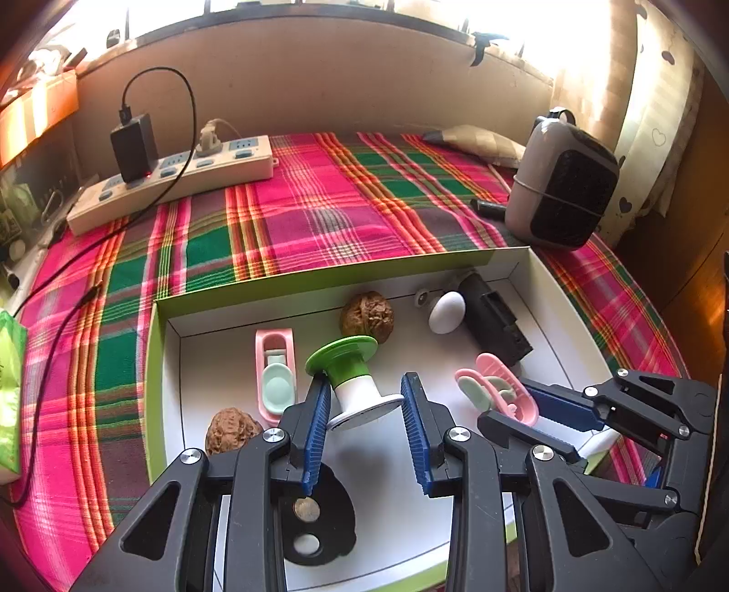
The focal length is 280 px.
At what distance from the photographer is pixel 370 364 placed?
14.5 centimetres

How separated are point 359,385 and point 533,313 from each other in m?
0.151

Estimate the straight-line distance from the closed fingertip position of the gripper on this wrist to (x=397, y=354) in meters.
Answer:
0.030

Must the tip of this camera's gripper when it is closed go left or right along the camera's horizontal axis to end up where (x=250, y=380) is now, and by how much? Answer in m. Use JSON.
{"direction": "left", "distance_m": 0.057}

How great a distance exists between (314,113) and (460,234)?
31.2 cm

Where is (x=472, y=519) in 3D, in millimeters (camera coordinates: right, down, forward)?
(24, 46, 46)

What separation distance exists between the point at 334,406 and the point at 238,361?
0.055m

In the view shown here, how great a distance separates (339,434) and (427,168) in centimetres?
31.7

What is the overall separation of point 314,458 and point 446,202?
266 mm

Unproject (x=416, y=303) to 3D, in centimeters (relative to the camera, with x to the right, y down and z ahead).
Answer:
(3.1, -0.4, 16.6)

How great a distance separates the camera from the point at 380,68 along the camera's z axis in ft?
1.035

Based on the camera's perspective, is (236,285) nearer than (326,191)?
Yes

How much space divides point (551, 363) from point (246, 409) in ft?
0.626

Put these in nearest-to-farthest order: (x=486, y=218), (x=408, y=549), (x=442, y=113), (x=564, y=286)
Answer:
(x=408, y=549), (x=564, y=286), (x=486, y=218), (x=442, y=113)

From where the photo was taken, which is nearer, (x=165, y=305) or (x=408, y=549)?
(x=408, y=549)

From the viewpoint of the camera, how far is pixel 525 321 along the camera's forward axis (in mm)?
179

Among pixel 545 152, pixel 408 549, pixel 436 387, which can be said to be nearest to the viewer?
pixel 408 549

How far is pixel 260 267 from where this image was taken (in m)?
0.175

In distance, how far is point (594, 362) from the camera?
0.434 feet

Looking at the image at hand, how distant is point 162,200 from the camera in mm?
211

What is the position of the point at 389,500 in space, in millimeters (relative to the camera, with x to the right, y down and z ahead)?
(11, 86, 106)

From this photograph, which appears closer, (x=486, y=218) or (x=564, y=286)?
(x=564, y=286)

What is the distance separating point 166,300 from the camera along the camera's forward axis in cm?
11.1

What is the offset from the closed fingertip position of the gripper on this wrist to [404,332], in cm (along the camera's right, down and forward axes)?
(2.3, -2.2, 2.9)

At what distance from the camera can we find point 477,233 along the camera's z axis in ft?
0.778

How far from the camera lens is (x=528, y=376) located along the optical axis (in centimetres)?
15.3

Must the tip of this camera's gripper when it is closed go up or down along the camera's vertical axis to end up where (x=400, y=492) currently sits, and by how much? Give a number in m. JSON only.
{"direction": "down", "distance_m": 0.049}
